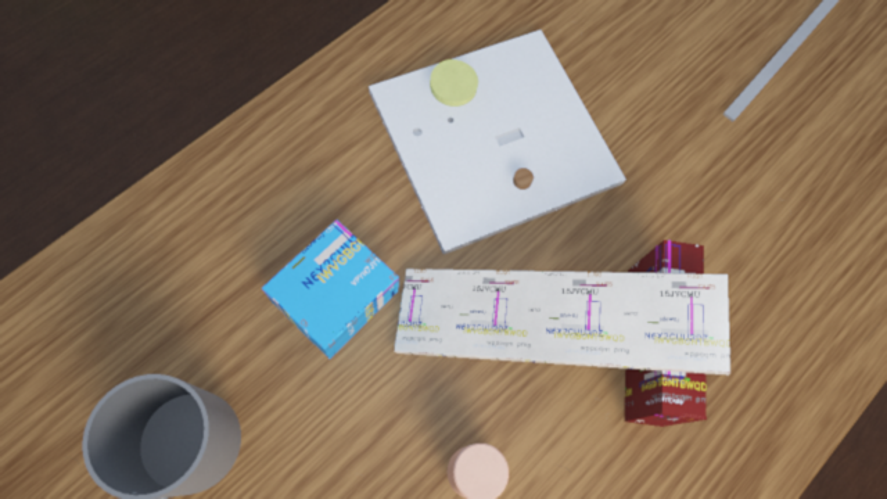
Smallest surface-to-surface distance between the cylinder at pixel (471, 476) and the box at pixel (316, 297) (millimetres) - 128 mm
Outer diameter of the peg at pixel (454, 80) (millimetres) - 47 mm
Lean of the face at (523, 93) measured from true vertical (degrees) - 90°
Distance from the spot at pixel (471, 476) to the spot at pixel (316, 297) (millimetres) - 181 mm
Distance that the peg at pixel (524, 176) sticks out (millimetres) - 9 mm
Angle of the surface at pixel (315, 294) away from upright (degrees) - 90°
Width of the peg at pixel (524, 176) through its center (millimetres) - 18 mm
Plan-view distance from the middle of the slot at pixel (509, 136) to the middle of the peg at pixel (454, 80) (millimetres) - 76 mm
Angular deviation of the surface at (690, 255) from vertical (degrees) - 90°
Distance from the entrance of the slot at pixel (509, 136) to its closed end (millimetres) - 6 mm
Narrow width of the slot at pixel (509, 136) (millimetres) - 11 mm
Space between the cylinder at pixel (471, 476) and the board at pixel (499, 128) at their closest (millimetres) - 167 mm
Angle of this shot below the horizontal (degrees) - 70°
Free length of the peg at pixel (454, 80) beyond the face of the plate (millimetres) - 10 mm
